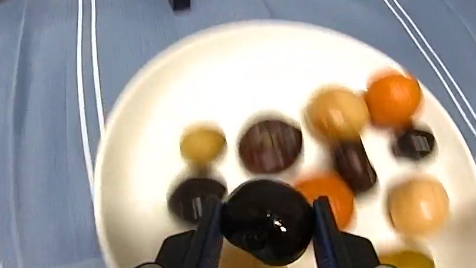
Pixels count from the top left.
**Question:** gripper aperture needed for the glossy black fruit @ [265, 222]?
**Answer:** 1.2 inches

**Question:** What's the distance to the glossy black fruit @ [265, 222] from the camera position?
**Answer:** 4.2 inches

